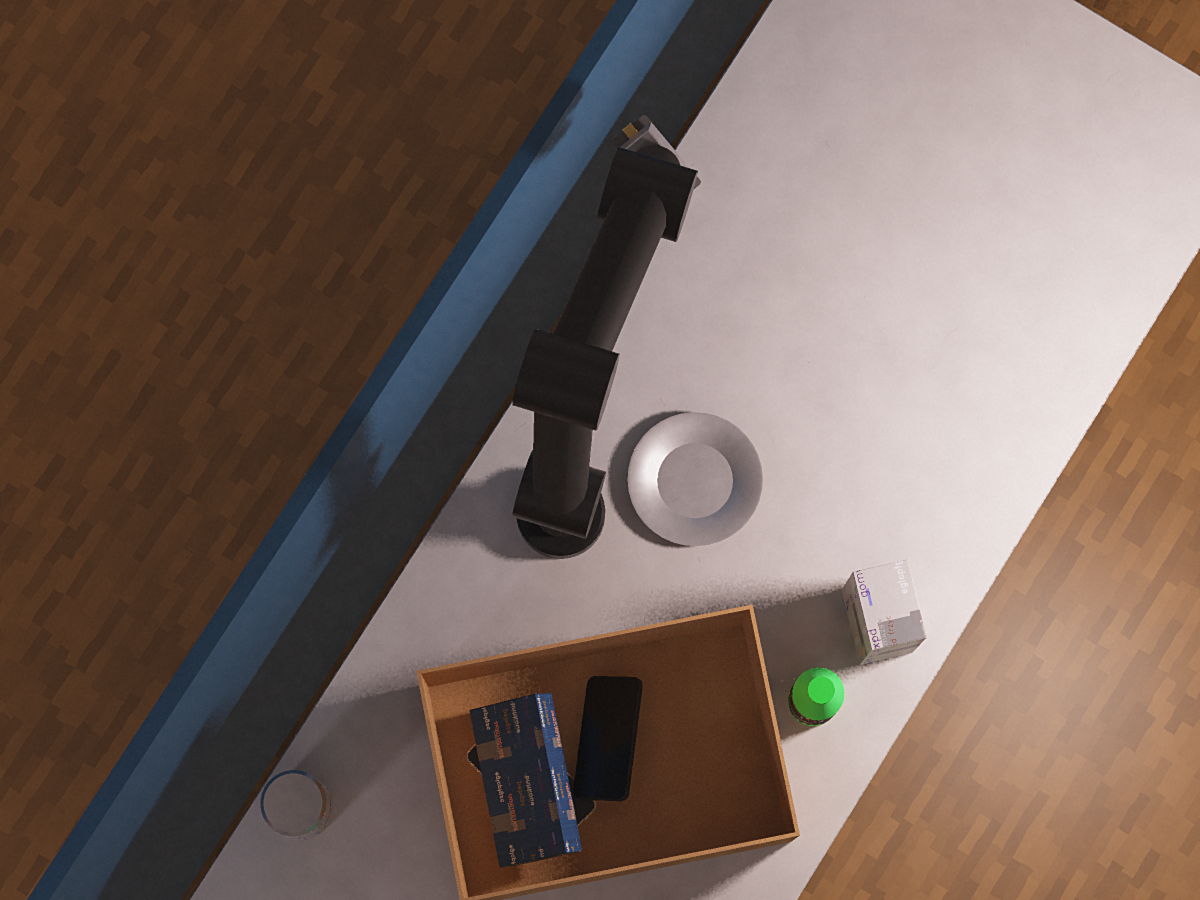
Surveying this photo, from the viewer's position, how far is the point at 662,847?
3810 mm

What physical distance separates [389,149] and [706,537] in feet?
3.333

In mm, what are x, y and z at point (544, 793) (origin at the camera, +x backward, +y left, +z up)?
(-3750, 63, -388)

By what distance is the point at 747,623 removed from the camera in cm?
376.7

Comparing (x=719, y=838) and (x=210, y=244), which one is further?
(x=210, y=244)

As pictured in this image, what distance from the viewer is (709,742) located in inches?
150.75

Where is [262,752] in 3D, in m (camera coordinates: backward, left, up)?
(-4.356, 0.443, -0.397)

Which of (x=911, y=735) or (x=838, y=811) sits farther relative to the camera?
(x=911, y=735)

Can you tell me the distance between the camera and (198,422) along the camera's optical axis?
4.561 m

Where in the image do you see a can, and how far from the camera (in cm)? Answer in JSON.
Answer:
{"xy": [296, 805], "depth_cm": 371.1}

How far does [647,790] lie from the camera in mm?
3820

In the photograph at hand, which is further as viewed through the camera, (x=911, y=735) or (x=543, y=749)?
(x=911, y=735)

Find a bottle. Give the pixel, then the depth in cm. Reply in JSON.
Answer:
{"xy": [816, 696], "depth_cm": 369.5}

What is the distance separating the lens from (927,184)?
3.937m

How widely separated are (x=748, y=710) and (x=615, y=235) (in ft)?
2.393

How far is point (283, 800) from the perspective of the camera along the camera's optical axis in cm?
371.2

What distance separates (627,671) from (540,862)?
0.792ft

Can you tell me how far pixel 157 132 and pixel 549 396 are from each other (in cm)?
158.9

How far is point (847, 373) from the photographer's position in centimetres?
390.1
